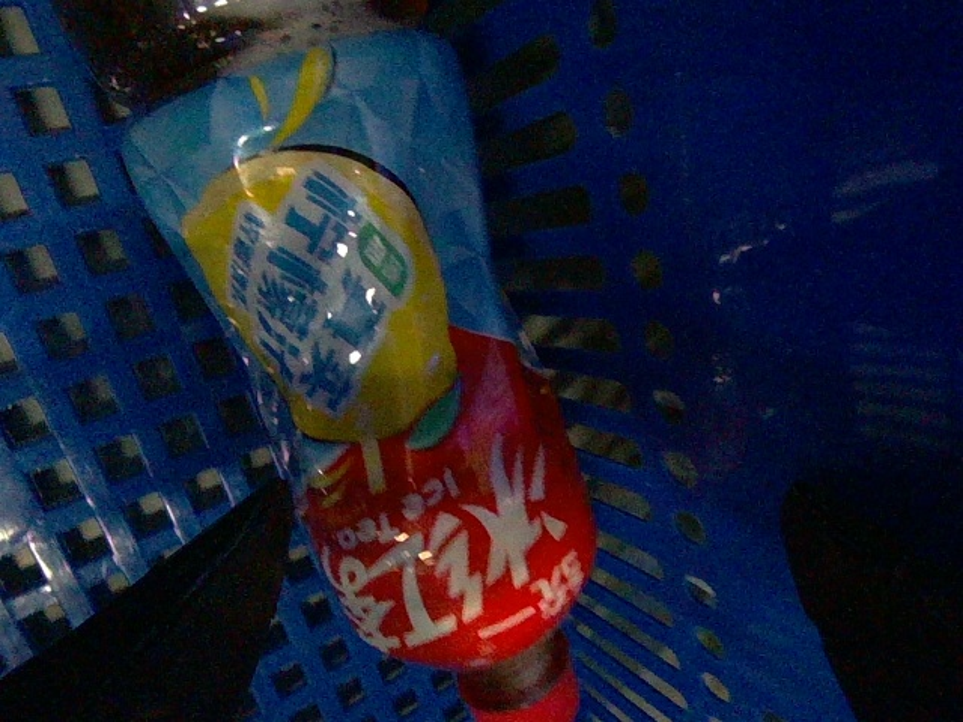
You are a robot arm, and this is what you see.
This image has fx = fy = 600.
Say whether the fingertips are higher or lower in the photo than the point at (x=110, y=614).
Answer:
Higher.
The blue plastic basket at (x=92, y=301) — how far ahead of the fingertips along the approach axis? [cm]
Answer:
Roughly 4.2 centimetres.
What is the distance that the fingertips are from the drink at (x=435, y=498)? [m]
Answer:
Roughly 0.018 metres.
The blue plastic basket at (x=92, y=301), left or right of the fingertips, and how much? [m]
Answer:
Left: 0.092 metres.
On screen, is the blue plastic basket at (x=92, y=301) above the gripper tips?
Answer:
Yes.
